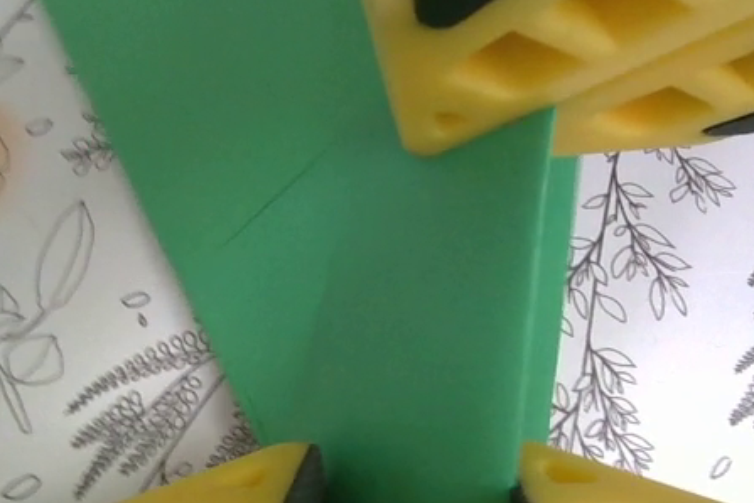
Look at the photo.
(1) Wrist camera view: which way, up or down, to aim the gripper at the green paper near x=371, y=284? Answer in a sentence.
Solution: To be aimed dead at the green paper near x=371, y=284, I should move in my camera view up.
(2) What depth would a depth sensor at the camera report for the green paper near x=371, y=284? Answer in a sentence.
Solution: The distance between the lens and the green paper near x=371, y=284 is 10 centimetres.
